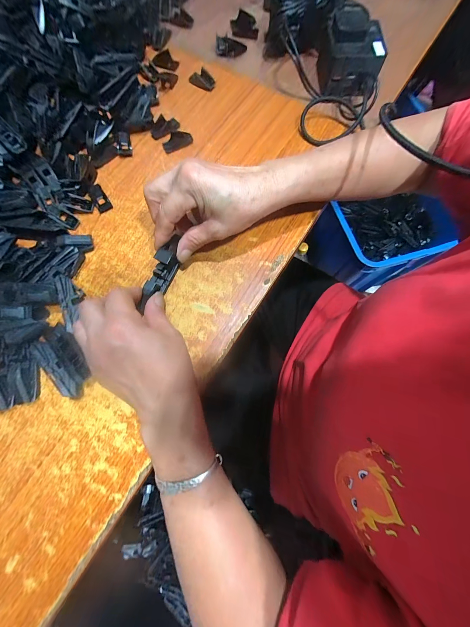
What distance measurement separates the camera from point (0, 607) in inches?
7.74

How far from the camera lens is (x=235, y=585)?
0.170 metres

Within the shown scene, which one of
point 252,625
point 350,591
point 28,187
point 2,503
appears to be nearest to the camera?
point 350,591

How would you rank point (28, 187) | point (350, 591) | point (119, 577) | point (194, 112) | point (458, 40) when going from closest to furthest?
1. point (350, 591)
2. point (28, 187)
3. point (194, 112)
4. point (119, 577)
5. point (458, 40)

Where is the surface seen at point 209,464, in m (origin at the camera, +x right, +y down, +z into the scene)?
(-0.020, 0.122, 0.188)

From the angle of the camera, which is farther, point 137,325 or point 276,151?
point 276,151

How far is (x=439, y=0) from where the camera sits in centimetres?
42.0

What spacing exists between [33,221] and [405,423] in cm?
43.5

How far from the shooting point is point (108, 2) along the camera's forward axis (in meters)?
0.337

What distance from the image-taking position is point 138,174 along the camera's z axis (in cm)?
31.6

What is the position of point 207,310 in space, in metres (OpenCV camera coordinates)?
(-0.031, -0.004, 0.262)

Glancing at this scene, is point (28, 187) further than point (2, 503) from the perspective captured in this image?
Yes

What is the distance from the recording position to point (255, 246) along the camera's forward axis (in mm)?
281

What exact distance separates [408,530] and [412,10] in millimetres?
776

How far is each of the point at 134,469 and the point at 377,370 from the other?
250mm

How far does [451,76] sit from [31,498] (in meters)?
1.321

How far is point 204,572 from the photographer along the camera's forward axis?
17.0cm

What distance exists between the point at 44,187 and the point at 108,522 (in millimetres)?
387

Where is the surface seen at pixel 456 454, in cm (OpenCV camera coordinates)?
(14.8, 9.4, 15.5)

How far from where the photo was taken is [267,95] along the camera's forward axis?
1.122 ft

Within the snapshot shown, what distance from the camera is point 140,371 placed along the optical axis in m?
0.184

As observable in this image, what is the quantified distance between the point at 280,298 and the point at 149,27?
0.491m
